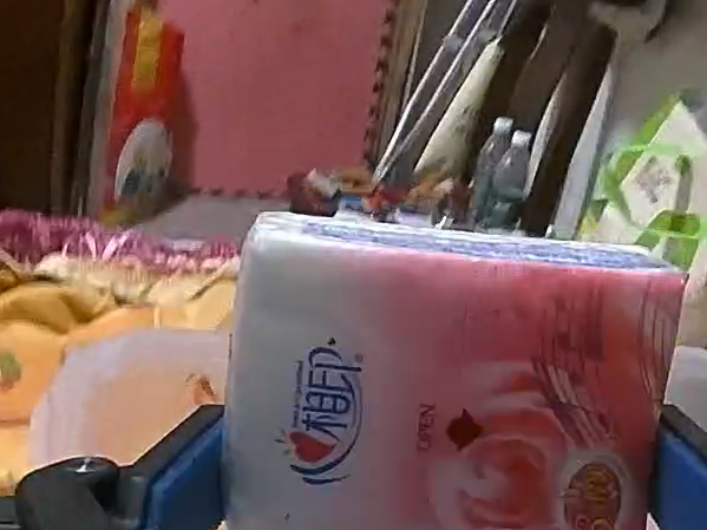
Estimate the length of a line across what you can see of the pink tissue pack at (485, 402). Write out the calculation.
True size ~ 6.9 cm
Opposite edges: (226, 369), (657, 424)
Size in the image = sqrt((657 - 226)**2 + (424 - 369)**2) = 434 px
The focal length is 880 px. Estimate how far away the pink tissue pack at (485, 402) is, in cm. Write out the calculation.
Distance from the camera = focal length * true size / size in the image = 880 * 6.9 / 434 = 14.0 cm
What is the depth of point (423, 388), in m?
0.135
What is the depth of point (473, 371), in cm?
13.6
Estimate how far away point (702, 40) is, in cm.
129.2
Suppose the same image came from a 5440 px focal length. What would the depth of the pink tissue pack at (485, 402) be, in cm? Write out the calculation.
Distance from the camera = focal length * true size / size in the image = 5440 * 6.9 / 434 = 86.5 cm
